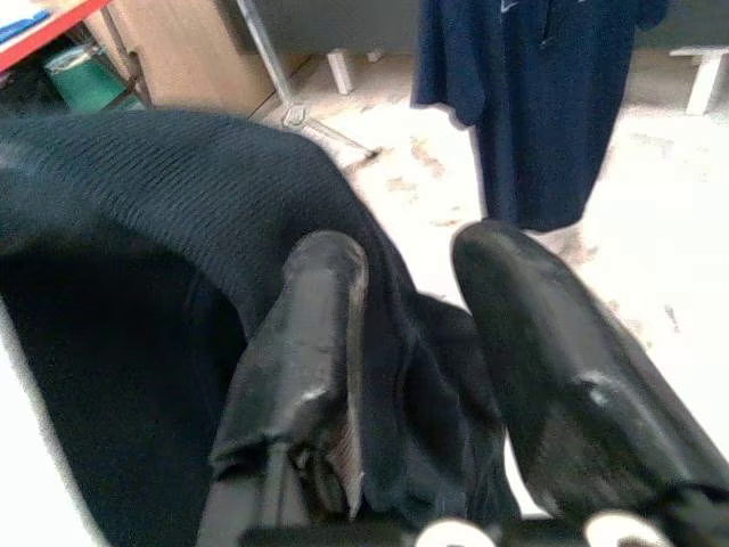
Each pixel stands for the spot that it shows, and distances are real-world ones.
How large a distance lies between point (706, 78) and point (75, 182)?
1.336 m

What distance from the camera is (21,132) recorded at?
8.3 centimetres

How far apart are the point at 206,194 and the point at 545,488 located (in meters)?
0.072

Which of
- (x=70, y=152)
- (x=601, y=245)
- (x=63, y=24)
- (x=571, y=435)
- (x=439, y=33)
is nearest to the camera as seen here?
(x=571, y=435)

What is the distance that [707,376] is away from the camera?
797 millimetres

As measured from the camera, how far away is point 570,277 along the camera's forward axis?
6.9 cm

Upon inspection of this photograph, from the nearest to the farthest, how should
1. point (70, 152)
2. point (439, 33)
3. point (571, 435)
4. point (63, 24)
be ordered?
1. point (571, 435)
2. point (70, 152)
3. point (439, 33)
4. point (63, 24)

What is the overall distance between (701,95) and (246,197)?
4.416 feet

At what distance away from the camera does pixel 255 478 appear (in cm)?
6.0

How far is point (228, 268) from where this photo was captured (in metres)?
0.084

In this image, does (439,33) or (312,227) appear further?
(439,33)

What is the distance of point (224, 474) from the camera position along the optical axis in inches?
2.42

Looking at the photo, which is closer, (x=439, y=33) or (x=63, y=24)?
(x=439, y=33)

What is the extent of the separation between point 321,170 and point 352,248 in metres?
0.024

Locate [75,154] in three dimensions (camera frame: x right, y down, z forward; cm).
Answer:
(-5.3, -2.0, 8.2)

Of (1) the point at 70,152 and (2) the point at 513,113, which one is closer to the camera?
(1) the point at 70,152

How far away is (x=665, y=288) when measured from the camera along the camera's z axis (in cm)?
89.9

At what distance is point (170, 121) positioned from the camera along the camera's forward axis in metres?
0.087

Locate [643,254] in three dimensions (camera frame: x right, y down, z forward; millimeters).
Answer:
(566, -28, 953)

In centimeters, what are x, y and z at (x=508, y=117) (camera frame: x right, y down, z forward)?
(20.1, -21.7, 66.5)

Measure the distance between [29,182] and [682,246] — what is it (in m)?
1.109

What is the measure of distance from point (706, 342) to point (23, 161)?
1.011m

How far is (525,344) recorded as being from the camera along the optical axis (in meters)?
0.066
